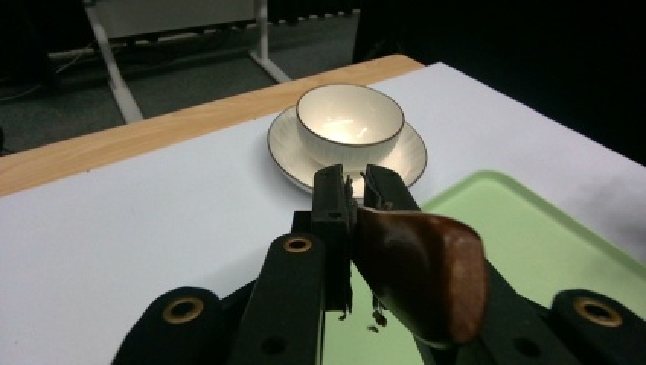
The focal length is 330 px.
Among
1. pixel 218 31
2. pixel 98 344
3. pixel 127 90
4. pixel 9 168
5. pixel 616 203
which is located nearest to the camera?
pixel 98 344

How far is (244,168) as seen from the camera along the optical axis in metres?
0.38

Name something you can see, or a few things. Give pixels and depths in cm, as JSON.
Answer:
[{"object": "white bowl", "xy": [349, 120], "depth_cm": 39.6}]

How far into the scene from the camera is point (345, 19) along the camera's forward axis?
2595 millimetres

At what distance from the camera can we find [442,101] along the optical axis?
530 mm

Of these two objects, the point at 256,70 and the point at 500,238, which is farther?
the point at 256,70

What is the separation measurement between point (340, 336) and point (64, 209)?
11.11 inches

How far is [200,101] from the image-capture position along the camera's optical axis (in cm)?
158.0

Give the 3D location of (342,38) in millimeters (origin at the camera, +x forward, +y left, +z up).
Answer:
(2292, -131, 1003)

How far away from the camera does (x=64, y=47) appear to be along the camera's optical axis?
1685 millimetres

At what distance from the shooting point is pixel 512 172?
41.8 centimetres

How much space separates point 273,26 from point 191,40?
59.3 centimetres

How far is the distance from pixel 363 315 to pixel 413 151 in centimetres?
20.4

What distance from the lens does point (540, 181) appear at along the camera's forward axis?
410 mm

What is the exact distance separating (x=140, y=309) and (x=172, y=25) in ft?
5.40

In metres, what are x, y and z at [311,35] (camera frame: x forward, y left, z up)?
(2.281, 0.080, 1.019)

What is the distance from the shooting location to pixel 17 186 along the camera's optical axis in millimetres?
350

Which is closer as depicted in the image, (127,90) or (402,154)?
(402,154)
